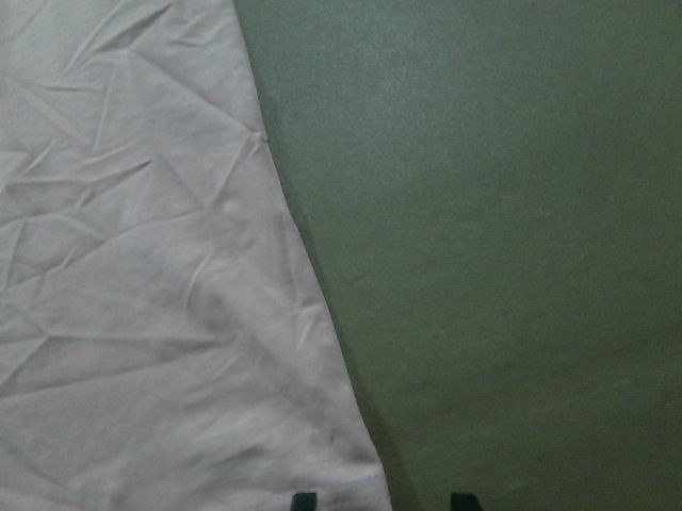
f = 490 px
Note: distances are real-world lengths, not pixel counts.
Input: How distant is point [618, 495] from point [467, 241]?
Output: About 0.092 m.
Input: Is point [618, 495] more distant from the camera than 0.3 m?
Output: No
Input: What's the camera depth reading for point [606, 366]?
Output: It's roughly 0.160 m from the lens.
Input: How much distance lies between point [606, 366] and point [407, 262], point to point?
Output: Estimated: 0.073 m.
